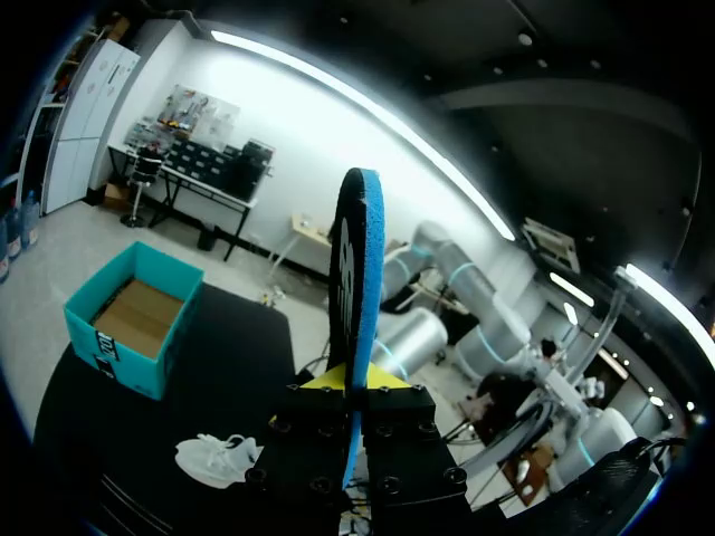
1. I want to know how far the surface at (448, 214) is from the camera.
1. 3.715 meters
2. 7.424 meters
1
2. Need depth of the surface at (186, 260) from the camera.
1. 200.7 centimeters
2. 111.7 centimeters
1
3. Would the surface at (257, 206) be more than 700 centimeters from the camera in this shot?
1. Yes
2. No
2
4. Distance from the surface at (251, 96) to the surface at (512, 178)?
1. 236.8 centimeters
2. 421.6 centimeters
2
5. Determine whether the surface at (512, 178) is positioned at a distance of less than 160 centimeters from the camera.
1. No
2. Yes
1
